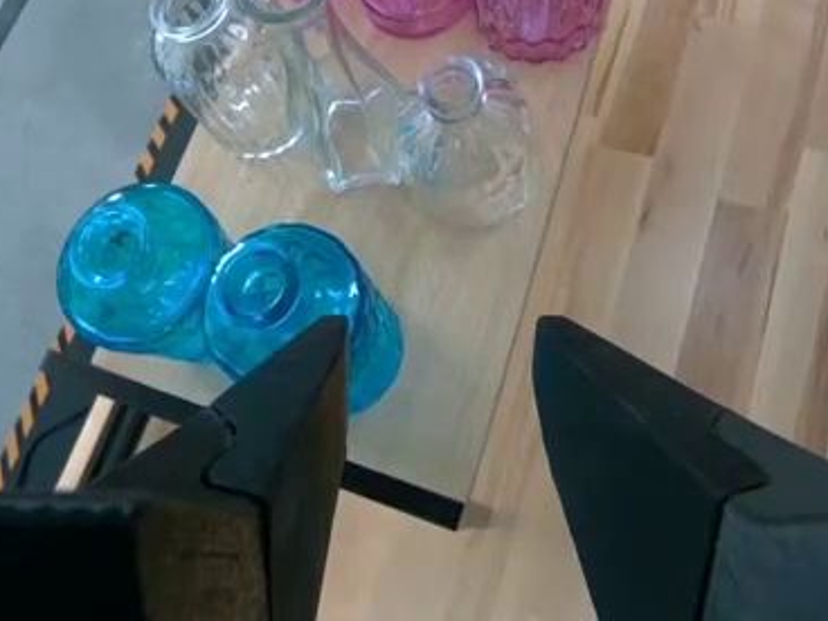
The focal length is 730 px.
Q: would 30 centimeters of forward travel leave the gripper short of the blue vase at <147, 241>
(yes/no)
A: no
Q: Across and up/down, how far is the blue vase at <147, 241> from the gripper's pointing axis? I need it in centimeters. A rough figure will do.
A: 10 to the left / 5 down
